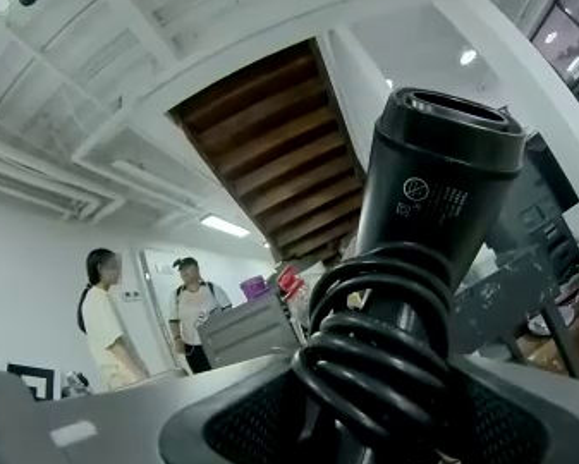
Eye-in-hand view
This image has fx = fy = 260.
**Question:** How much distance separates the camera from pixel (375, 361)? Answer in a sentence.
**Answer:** The depth is 0.08 m.

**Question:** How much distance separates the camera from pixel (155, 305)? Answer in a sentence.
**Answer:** The depth is 2.74 m.

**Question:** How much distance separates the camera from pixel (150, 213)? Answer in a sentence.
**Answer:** The depth is 3.10 m.

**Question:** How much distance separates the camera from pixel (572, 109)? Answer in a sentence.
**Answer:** The depth is 0.81 m.

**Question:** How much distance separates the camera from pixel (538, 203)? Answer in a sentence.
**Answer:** The depth is 1.04 m.

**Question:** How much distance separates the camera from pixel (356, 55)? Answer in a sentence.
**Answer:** The depth is 1.50 m.

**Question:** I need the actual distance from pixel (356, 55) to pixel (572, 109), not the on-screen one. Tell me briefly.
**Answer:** About 1.43 m, straight-line.

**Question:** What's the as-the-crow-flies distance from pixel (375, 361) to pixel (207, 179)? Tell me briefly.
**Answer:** approx 2.98 m

